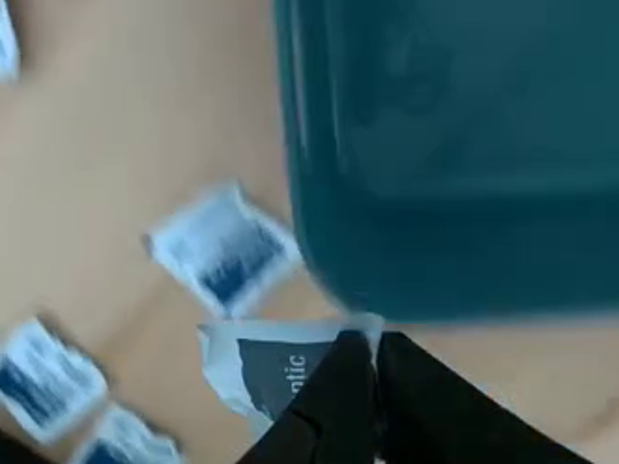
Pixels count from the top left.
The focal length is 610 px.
If I drew a straight line from pixel column 513, row 221 to pixel column 393, row 167, how long would it be, in inches?
Answer:
I'd say 1.9 inches.
Camera distance of pixel column 257, row 176, in inches?
Answer:
About 9.3 inches.
what is distance of pixel column 161, row 442 to the camera
Answer in inches.
Answer:
Depth: 11.0 inches.
Report the depth value at pixel column 393, row 167. Answer in inches.
Answer:
I'd estimate 9.2 inches.
Of the two, pixel column 208, row 436 and pixel column 393, row 234, which one is farther back?
Answer:
Probably pixel column 208, row 436.
Pixel column 513, row 221 is less than 4.8 inches from camera, true? Return a boolean.
Answer:
False
Guess how far pixel column 294, row 219 is from the lens. Answer in inches.
Answer:
I'd say 6.3 inches.
